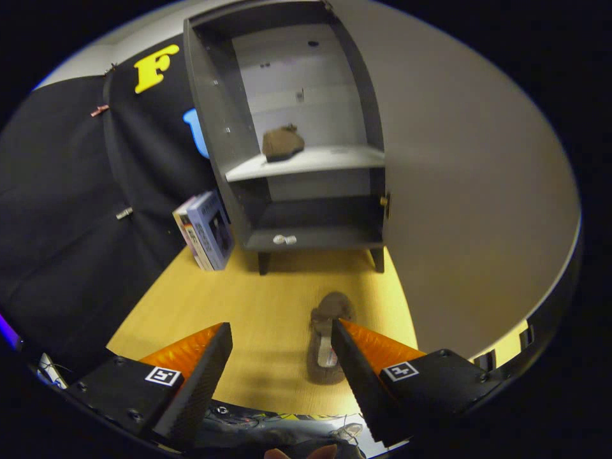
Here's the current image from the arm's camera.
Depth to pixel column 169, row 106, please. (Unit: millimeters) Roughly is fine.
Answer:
555mm
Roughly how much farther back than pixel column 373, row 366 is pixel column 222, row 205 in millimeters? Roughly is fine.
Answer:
552mm
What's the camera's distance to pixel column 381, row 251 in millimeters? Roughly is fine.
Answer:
481mm
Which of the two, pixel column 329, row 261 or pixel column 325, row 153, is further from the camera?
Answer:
Pixel column 329, row 261
